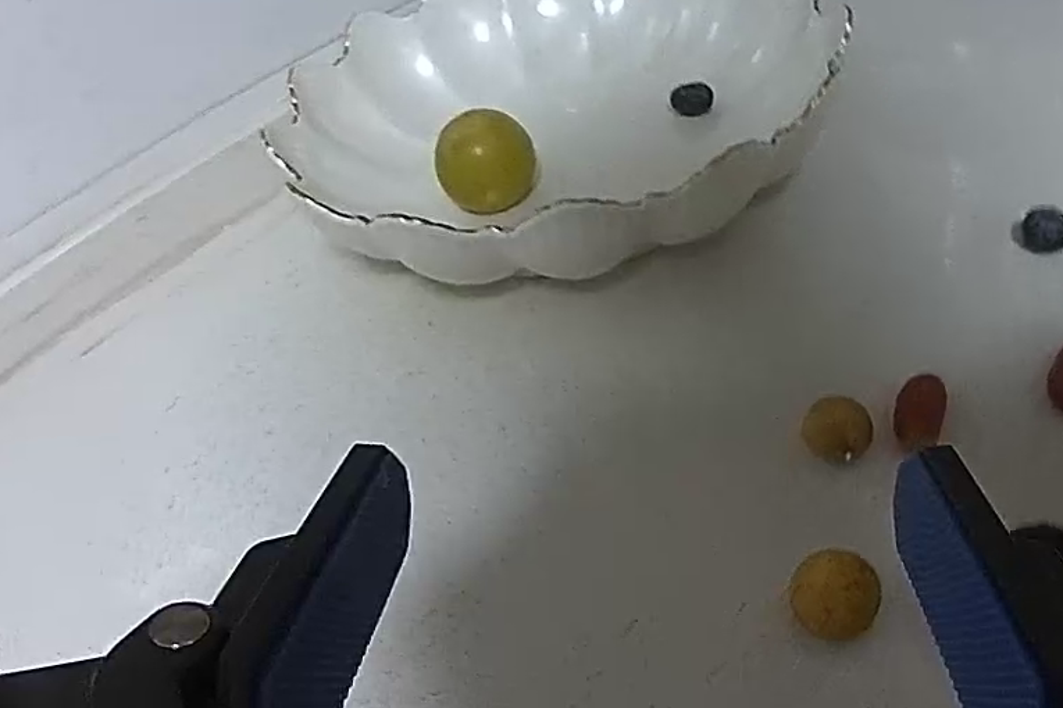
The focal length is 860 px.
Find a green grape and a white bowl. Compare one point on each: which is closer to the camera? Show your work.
Green grape: at (487, 158), depth ≈ 38.6 cm
White bowl: at (660, 238), depth ≈ 33.6 cm
Depths: 33.6 < 38.6
Closer to the camera: white bowl
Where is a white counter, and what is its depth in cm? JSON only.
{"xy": [520, 376], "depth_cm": 33.2}
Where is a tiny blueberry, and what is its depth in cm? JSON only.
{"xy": [689, 97], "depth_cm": 44.3}
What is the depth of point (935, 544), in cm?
10.2
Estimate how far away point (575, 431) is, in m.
0.307
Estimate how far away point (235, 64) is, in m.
0.441
